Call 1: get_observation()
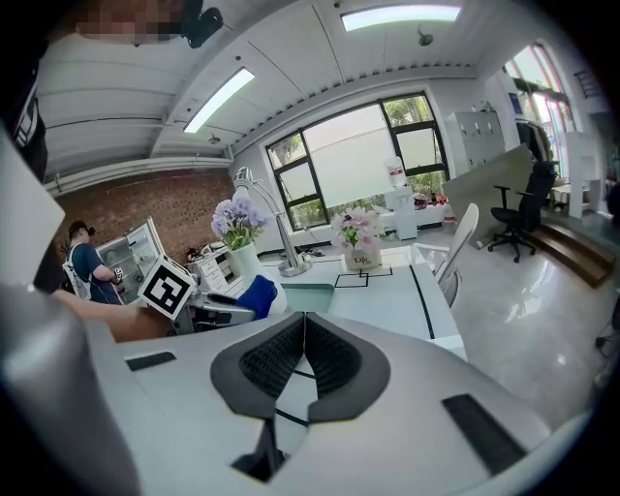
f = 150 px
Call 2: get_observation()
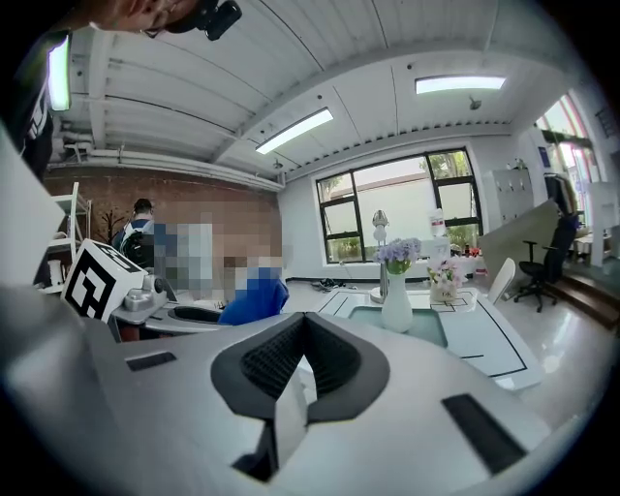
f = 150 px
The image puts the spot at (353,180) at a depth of 3.18 m.
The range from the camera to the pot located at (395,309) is 0.39 m.
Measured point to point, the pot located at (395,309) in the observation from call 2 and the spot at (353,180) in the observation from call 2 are 3.34 m apart.
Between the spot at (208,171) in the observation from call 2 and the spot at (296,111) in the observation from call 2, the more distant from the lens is the spot at (208,171) in the observation from call 2.
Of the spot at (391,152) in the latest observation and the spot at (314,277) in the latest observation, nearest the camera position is the spot at (391,152) in the latest observation.
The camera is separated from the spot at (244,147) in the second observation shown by 2.26 m.
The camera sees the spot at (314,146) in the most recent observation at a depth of 2.62 m.
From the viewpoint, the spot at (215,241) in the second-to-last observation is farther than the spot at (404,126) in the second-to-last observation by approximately 0.87 m.
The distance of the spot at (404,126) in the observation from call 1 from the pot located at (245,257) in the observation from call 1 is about 3.37 m.
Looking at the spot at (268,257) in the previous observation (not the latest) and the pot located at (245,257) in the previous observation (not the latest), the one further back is the spot at (268,257) in the previous observation (not the latest).
